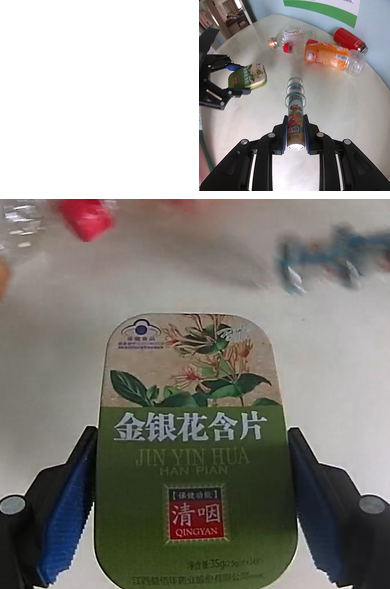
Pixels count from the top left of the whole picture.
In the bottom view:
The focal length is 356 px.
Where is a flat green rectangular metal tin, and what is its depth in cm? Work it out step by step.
Location: (195, 465)
Edge pixels: (97, 455), (289, 455)
Span in the image = 289 − 97 = 192 px
Actual span ≈ 5.7 cm
Depth = focal length × actual span / span in the image = 356 × 5.7 / 192 = 10.6 cm
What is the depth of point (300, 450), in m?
0.102
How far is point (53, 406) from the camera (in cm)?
17.1
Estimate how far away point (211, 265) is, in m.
0.202
